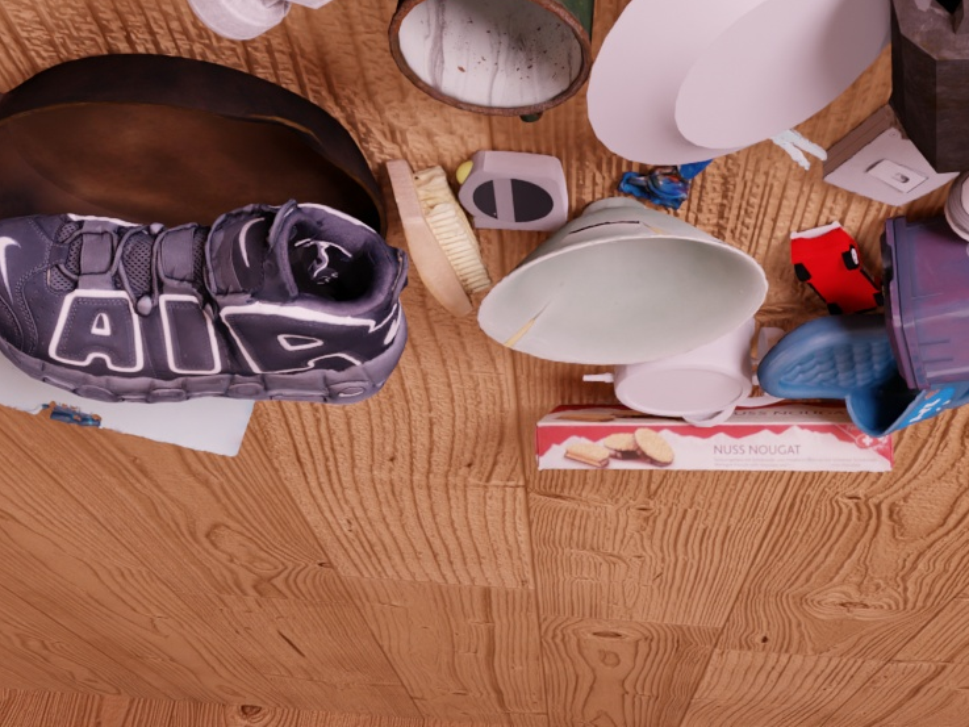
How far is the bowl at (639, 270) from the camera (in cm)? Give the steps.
Edge pixels: (482, 299), (765, 299)
Physical span ≈ 17.1 cm
Span in the image = 765 - 482 = 283 px
Focal length ≈ 1210 px
Depth = focal length × physical span / span in the image = 1210 × 17.1 / 283 = 73.1 cm
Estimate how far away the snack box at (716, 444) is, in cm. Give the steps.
Edge pixels: (535, 435), (892, 438)
Physical span ≈ 27.9 cm
Span in the image = √((892 - 535)² + (438 - 435)²) = 357 px
Depth = focal length × physical span / span in the image = 1210 × 27.9 / 357 = 94.6 cm
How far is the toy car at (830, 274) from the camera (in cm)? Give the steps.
Edge pixels: (810, 228), (854, 313)
Physical span ≈ 6.1 cm
Span in the image = √((854 - 810)² + (313 - 228)²) = 96 px
Depth = focal length × physical span / span in the image = 1210 × 6.1 / 96 = 76.9 cm
